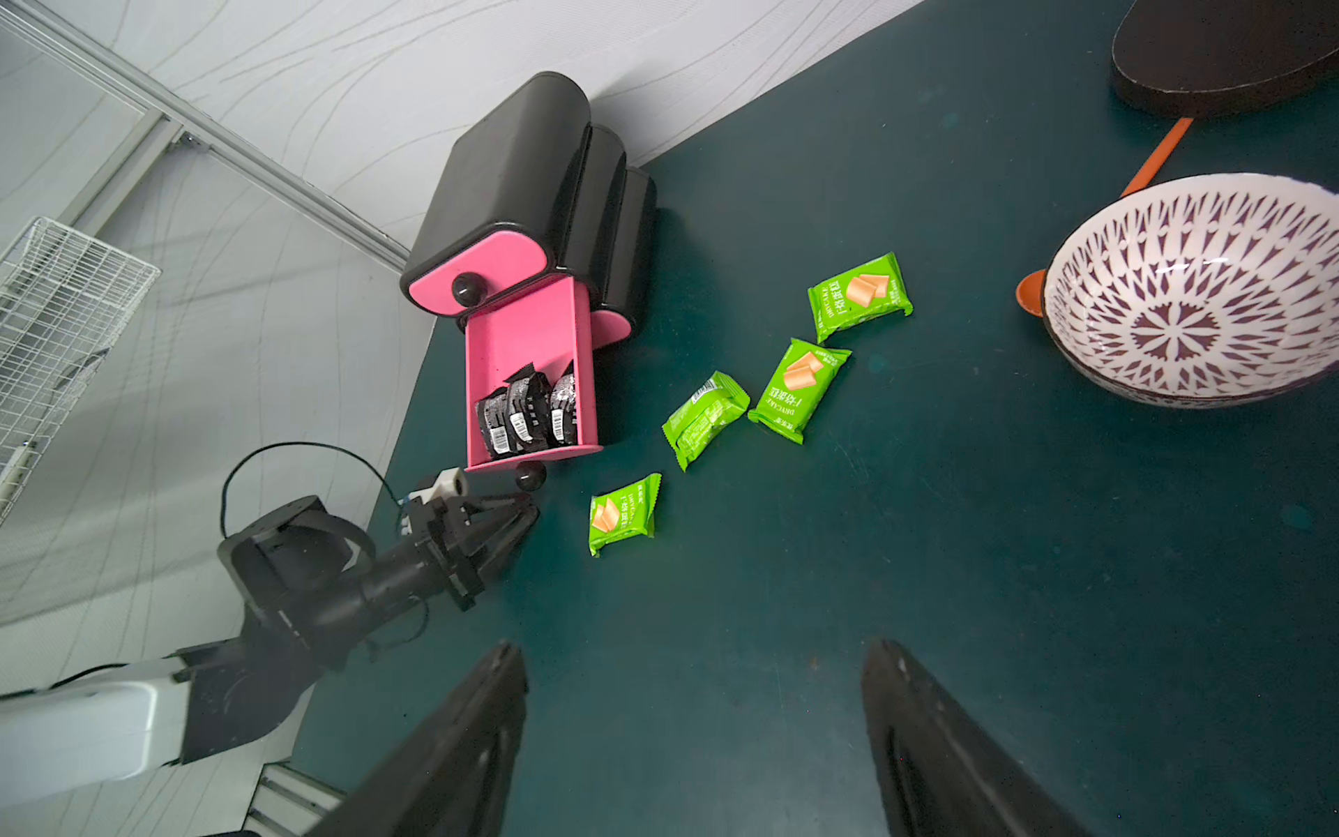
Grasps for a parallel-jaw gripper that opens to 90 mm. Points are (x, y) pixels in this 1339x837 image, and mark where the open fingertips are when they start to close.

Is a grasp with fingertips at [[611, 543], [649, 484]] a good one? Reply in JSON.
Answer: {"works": false, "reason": "too_narrow"}

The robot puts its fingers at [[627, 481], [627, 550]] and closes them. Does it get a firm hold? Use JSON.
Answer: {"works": true}

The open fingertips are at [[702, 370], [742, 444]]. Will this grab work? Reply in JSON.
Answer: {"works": true}

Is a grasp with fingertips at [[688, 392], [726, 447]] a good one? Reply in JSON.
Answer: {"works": true}

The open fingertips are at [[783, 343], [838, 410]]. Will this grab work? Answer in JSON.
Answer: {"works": true}

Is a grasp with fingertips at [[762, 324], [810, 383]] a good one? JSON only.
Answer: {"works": false, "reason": "finger_hits_object"}

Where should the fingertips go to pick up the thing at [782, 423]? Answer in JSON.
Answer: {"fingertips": [[758, 377], [840, 416]]}

